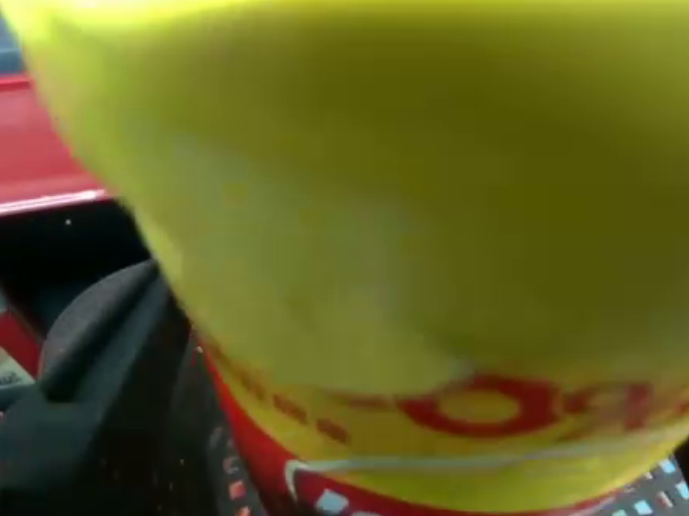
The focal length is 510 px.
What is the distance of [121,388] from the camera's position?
7.8 cm

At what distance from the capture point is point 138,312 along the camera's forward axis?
92 millimetres

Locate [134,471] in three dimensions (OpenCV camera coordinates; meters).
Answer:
(-0.032, 0.033, 0.080)

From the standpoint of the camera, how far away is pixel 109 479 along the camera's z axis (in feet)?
0.239

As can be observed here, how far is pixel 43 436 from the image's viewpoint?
70mm

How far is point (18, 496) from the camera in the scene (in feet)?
0.208

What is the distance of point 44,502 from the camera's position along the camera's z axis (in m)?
0.064

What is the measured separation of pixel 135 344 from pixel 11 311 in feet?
1.542

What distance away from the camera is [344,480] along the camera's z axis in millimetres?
70

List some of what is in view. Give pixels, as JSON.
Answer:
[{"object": "can", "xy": [501, 218]}]

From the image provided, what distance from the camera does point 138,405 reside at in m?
0.083

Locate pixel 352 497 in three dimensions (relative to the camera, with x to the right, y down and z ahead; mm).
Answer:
(1, 34, 73)
